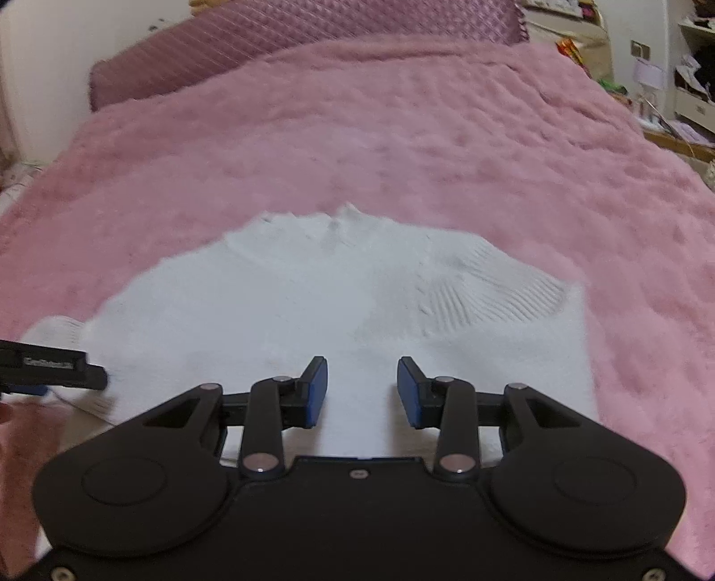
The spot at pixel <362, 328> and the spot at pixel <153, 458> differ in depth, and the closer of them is the spot at pixel <153, 458>.
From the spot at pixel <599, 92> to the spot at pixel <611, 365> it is 88 centimeters.
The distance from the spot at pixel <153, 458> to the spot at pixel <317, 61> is 118 centimeters.
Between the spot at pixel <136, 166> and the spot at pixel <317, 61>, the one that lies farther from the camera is the spot at pixel <317, 61>.
